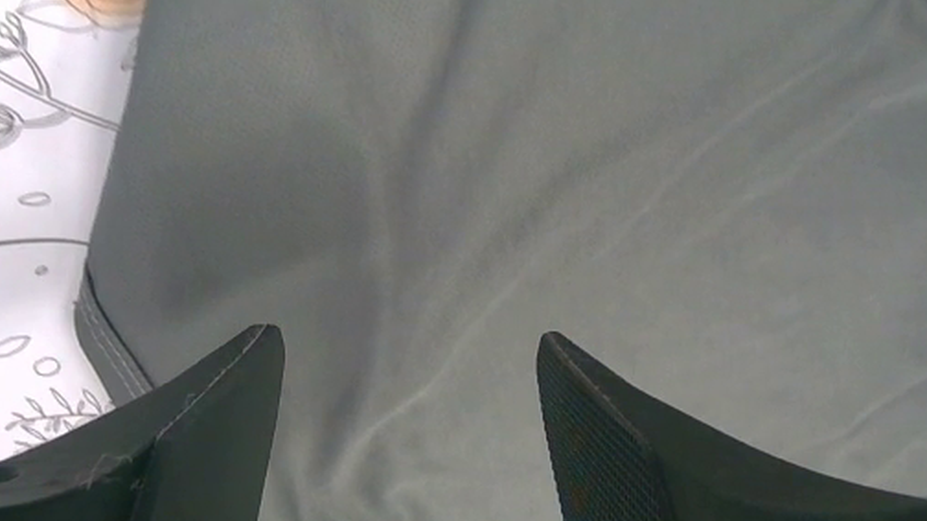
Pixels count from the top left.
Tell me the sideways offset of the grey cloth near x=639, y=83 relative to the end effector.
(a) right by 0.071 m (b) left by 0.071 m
(a)
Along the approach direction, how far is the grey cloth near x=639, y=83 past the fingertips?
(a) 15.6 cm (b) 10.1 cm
(b)
